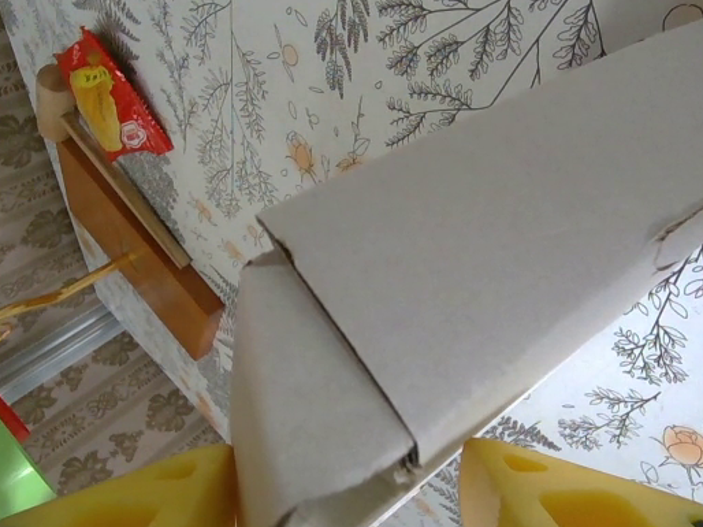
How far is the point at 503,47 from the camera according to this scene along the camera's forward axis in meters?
0.161

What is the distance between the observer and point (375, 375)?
0.067 meters

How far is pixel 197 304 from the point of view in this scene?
1.410 feet

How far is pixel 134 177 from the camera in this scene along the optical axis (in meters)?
0.426

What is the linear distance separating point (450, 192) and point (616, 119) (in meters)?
0.038

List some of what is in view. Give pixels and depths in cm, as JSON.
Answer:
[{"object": "brown board", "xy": [136, 252], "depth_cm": 47.0}]

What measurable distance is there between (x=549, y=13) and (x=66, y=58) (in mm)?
344

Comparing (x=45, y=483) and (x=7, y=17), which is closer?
(x=45, y=483)

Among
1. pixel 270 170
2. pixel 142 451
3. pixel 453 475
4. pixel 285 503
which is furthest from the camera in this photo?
pixel 142 451

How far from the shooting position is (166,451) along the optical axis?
29.47 inches

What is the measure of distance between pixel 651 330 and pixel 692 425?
0.040 m

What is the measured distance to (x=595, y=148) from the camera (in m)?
0.092

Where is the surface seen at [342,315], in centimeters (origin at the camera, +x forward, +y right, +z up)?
(7.0, -0.1, -0.7)

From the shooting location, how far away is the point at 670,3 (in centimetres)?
12.7

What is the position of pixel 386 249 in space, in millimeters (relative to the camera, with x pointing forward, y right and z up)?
(76, 5, 2)

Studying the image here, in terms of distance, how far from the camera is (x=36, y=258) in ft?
2.217

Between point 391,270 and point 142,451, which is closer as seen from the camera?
point 391,270

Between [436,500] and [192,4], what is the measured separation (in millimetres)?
329
